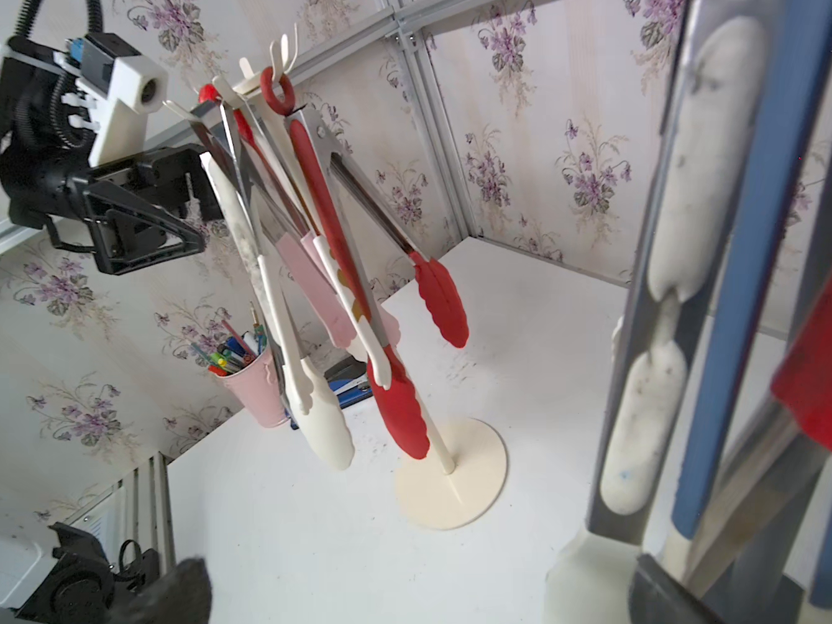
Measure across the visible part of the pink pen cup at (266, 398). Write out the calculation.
Real size ≈ 10.9 cm
Edge pixels: (246, 366), (282, 423)
Size in the image = √((282 - 246)² + (423 - 366)²) = 67 px
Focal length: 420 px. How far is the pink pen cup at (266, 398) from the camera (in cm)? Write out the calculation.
Distance from the camera = focal length × real size / size in the image = 420 × 10.9 / 67 = 68.3 cm
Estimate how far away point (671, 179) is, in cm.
9.2
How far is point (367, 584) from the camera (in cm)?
44.1
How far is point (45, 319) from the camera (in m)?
0.614
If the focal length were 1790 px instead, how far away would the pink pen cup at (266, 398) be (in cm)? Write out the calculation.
Distance from the camera = focal length × real size / size in the image = 1790 × 10.9 / 67 = 291.2 cm
